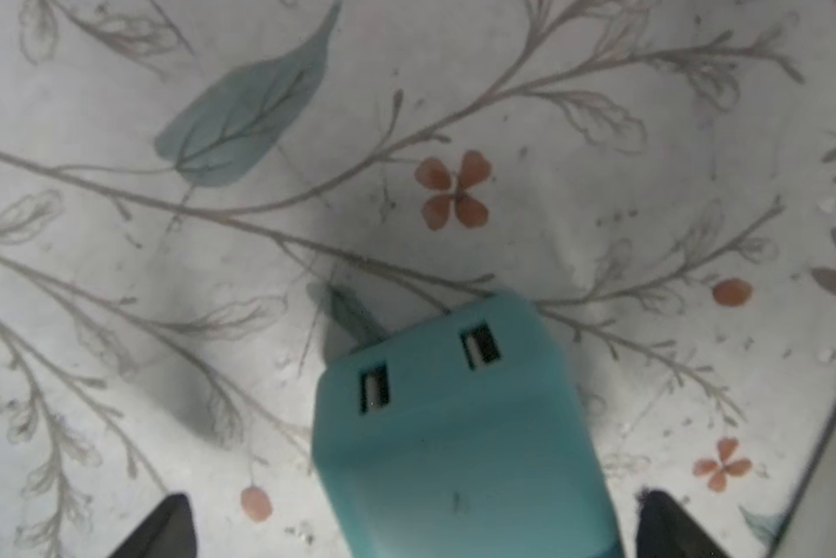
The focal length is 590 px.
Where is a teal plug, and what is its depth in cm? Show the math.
Position in the image: (456, 462)
Opposite edges: (344, 535), (589, 437)
Apparent size = sqrt((589 - 344)^2 + (535 - 437)^2) = 264 px
Physical size: about 3.9 cm
Distance = focal length * physical size / apparent size = 590 * 3.9 / 264 = 8.7 cm
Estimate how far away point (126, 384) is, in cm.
10.3
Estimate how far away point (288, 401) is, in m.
0.108
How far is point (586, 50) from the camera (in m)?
0.095
